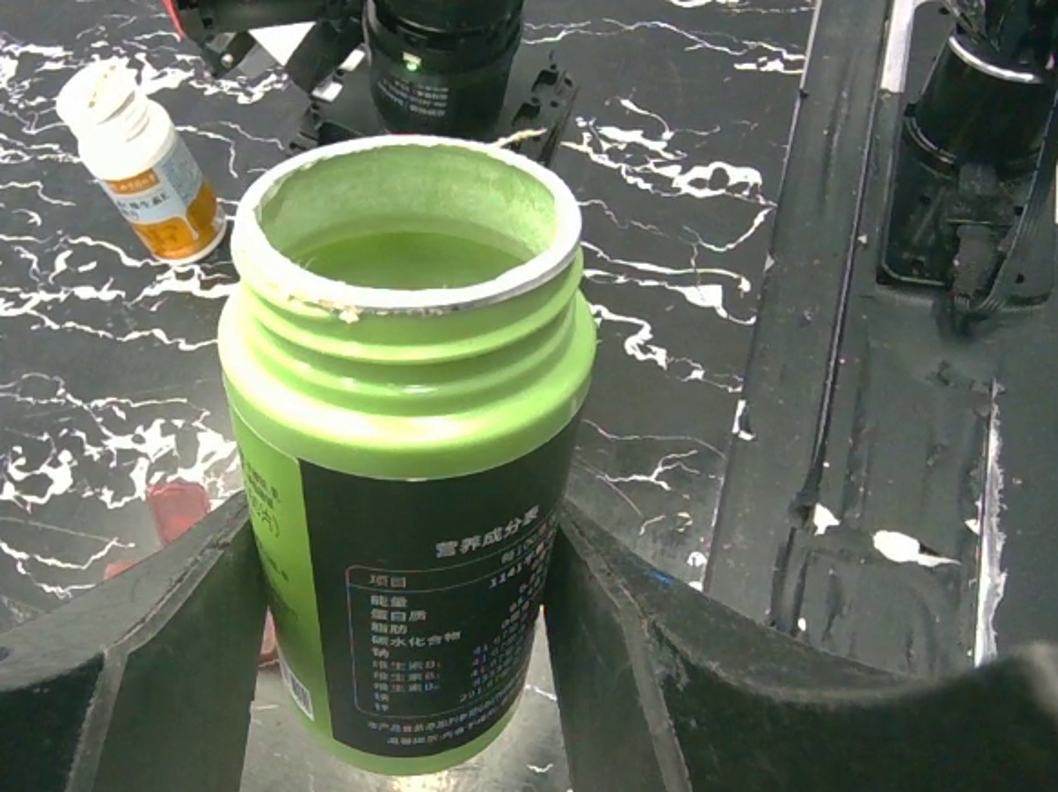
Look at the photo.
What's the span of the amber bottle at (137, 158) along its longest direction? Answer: about 4.5 inches
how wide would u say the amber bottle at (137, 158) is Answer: about 1.9 inches
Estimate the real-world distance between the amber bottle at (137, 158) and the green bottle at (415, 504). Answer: about 14.2 inches
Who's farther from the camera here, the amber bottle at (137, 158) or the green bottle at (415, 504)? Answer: the amber bottle
